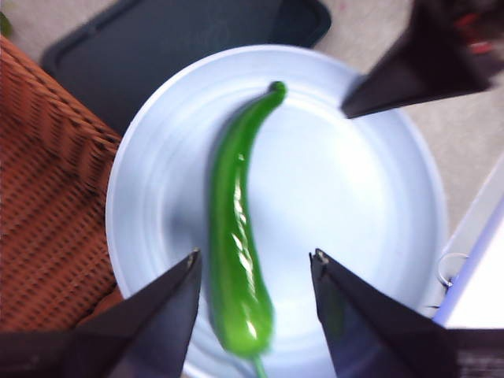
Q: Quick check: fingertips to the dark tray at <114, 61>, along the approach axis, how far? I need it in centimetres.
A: Still 24.2 cm.
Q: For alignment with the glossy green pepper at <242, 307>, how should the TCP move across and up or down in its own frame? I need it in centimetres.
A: Shift 0.9 cm left and 6.1 cm down.
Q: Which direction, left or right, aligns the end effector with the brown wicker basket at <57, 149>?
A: Confirmed: left.
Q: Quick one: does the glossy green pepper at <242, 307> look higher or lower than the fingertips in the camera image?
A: In the camera image, the glossy green pepper at <242, 307> appears lower than the fingertips.
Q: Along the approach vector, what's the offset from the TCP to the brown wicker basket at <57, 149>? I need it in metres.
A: 0.167 m or so.
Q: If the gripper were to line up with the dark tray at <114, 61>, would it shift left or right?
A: Pretty sure it's left.
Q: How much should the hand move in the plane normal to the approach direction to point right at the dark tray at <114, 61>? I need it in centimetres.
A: Move 13.4 cm left and 6.7 cm up.
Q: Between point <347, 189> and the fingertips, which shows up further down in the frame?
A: In the frame, the fingertips appear further down.
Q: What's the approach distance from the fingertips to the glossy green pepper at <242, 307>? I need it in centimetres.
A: Estimated 5.0 cm.
